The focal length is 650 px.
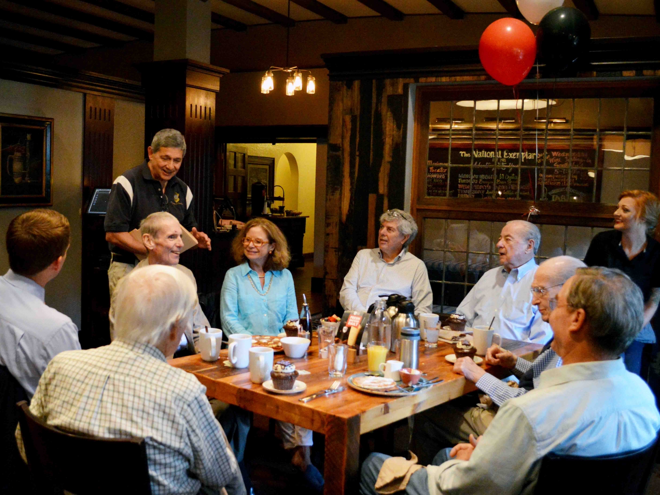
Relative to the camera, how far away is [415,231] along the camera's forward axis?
14.1 feet

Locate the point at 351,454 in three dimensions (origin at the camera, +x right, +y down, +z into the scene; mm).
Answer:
(72, 685, 2151)

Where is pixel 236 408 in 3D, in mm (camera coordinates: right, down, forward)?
(-415, 710, 2871)

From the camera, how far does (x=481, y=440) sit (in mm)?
1769

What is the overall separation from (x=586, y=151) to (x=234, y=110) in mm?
7267

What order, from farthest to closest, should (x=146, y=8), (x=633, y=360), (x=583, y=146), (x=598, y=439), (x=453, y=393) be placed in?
1. (x=146, y=8)
2. (x=583, y=146)
3. (x=633, y=360)
4. (x=453, y=393)
5. (x=598, y=439)

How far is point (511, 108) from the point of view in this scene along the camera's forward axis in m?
4.89

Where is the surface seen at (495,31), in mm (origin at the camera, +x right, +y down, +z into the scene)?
(1015, -1324, 3977)

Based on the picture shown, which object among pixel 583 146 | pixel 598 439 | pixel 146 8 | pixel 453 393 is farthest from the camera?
pixel 146 8

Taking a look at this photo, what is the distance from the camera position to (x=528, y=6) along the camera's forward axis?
163 inches

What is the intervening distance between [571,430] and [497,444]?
0.61 ft

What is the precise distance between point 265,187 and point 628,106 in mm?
8920

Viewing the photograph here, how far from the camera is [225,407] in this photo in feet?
9.32

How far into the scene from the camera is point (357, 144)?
5169 mm

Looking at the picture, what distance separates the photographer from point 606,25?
295 inches

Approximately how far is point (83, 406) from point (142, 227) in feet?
5.58

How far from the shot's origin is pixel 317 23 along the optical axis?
9397 millimetres

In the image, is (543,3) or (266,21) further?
(266,21)

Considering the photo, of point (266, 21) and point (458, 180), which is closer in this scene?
point (458, 180)

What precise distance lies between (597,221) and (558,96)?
93 cm

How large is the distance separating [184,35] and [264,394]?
5064 millimetres

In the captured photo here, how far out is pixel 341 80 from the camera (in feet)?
17.1
